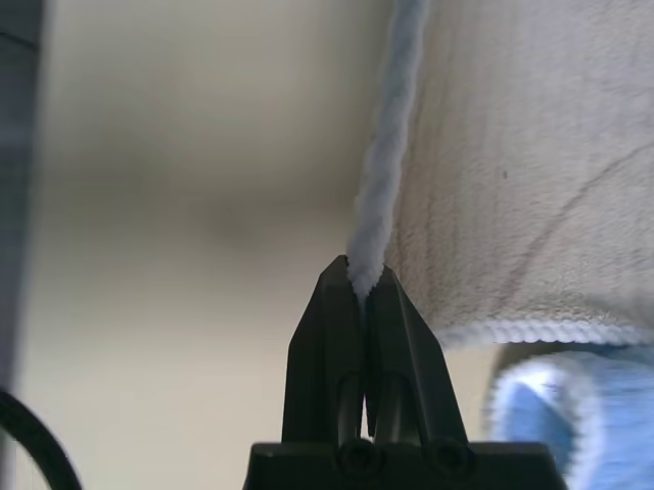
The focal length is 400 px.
Operator: How far do you reckon the spot at pixel [554, 370] is from the spot at pixel [222, 38]?
(1) 0.294 m
(2) 0.207 m
(3) 0.416 m
Robot: (2) 0.207 m
Operator: How far do you reckon the spot at pixel [570, 422] is from the spot at pixel [513, 365]?
(1) 0.016 m
(2) 0.007 m
(3) 0.035 m
Robot: (3) 0.035 m
Operator: How far do you reckon the spot at pixel [627, 373] is from the spot at pixel [304, 434]?
(1) 0.062 m
(2) 0.167 m
(3) 0.275 m
(4) 0.101 m
Robot: (2) 0.167 m
Operator: Which one is more in the foreground, the spot at pixel [627, 373] or the spot at pixel [304, 434]?
(1) the spot at pixel [304, 434]
(2) the spot at pixel [627, 373]
Robot: (1) the spot at pixel [304, 434]
